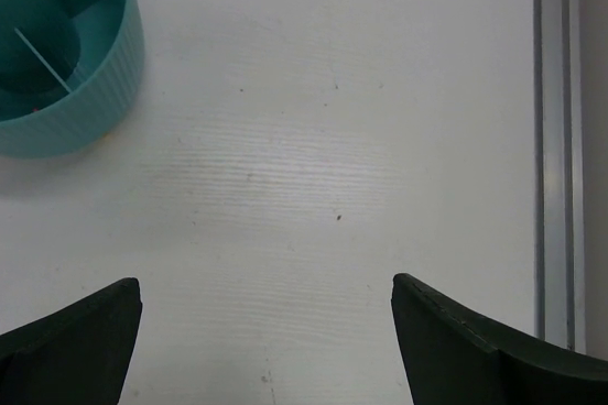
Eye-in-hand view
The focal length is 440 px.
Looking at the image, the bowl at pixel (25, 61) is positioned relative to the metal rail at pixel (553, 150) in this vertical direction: up.
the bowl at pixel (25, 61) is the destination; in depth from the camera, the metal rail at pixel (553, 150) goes closer
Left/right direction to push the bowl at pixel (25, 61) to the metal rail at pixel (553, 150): right.
